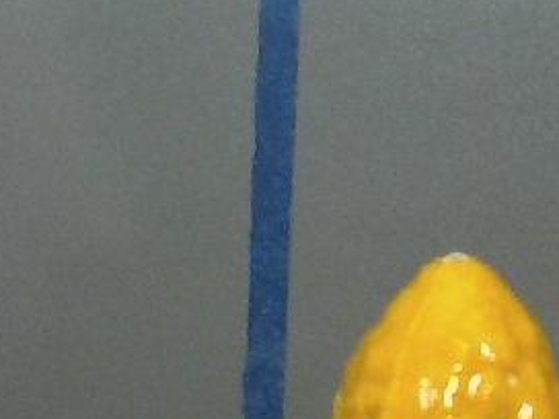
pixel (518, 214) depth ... 21.9 cm
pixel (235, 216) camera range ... 23.1 cm
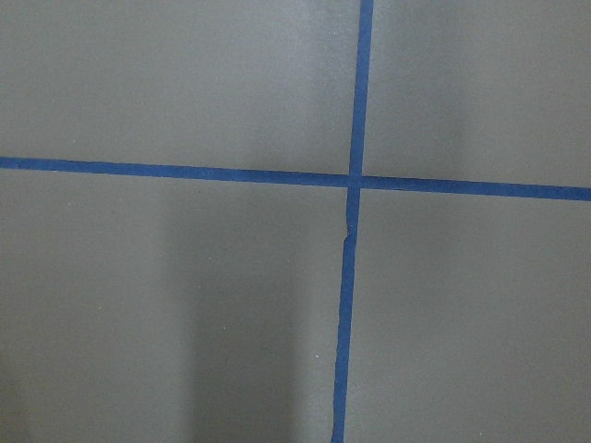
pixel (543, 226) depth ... 32.7 cm
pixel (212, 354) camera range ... 35.0 cm
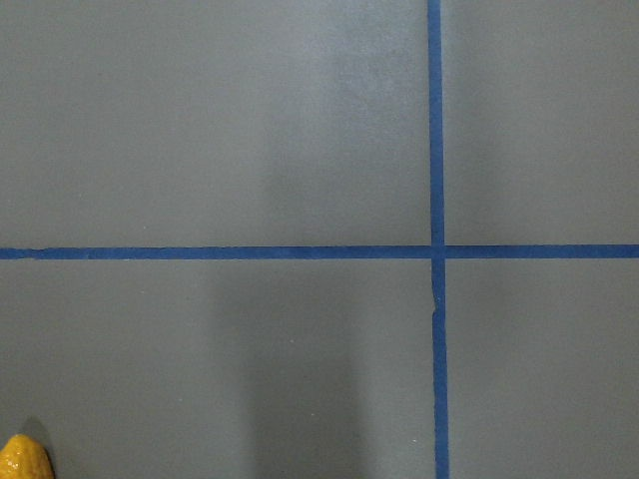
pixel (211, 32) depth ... 38.7 cm
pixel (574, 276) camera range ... 34.0 cm
